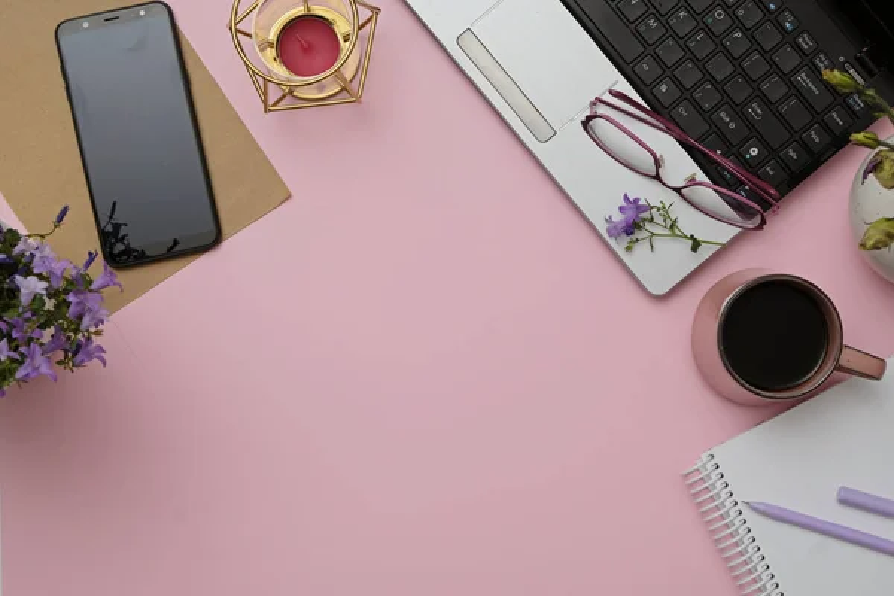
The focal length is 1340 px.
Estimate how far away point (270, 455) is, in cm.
86.5
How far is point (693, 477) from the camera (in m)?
0.853
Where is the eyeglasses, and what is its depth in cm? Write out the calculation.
Pixel: (654, 163)
Endpoints: (590, 111), (765, 216)
Span in pixels = √((765 - 590)² + (216 - 111)²) = 204 px
Real span ≈ 12.7 cm
Distance = focal length · real span / span in pixels = 1340 · 12.7 / 204 = 83.4 cm
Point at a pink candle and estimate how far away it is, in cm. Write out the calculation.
Pixel: (309, 46)
Endpoints: (279, 48), (340, 45)
Span in pixels = √((340 - 279)² + (48 - 45)²) = 61 px
Real span ≈ 3.8 cm
Distance = focal length · real span / span in pixels = 1340 · 3.8 / 61 = 83.5 cm
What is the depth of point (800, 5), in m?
0.830
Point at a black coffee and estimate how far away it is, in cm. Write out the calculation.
Pixel: (774, 335)
Endpoints: (757, 388), (791, 283)
Span in pixels = √((791 - 757)² + (388 - 283)²) = 110 px
Real span ≈ 6.6 cm
Distance = focal length · real span / span in pixels = 1340 · 6.6 / 110 = 80.4 cm
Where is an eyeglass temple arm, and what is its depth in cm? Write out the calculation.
Pixel: (689, 140)
Endpoints: (608, 93), (778, 197)
Span in pixels = √((778 - 608)² + (197 - 93)²) = 199 px
Real span ≈ 12.2 cm
Distance = focal length · real span / span in pixels = 1340 · 12.2 / 199 = 82.2 cm
